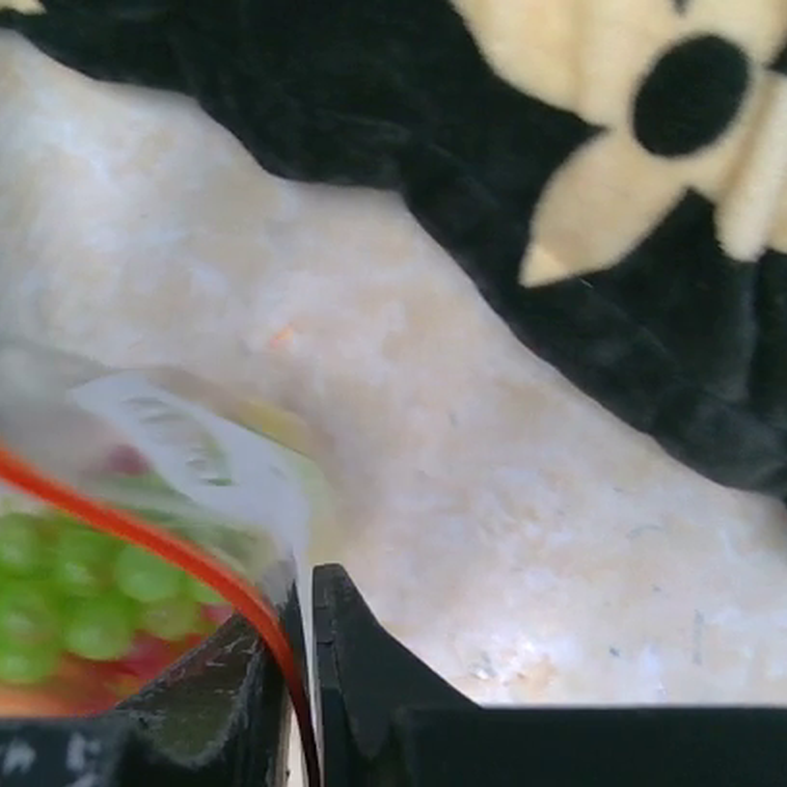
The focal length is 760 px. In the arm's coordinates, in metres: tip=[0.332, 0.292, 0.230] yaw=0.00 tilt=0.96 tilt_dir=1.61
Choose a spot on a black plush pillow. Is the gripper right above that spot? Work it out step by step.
Black plush pillow: pixel (685, 191)
Where the gripper would land: (335, 549)
Gap right in the picture ≈ 0.113 m
Gap up in the picture ≈ 0.114 m
Picture right, in the arm's axes = (cos(yaw), sin(yaw)) = (cos(0.00), sin(0.00)) = (1.000, 0.000)
Picture up, in the arm's axes = (-sin(yaw), cos(yaw)) = (0.000, 1.000)
Move = gap right × picture right + gap up × picture up = 0.113 × (1.000, 0.000) + 0.114 × (0.000, 1.000) = (0.113, 0.114) m
New position = tip + move = (0.332, 0.292) + (0.113, 0.114) = (0.445, 0.406) m
Distance to move = √(0.113² + 0.114²) = 0.161 m
Lined up (within 0.02 m)? 0.161 ≥ 0.02, so no
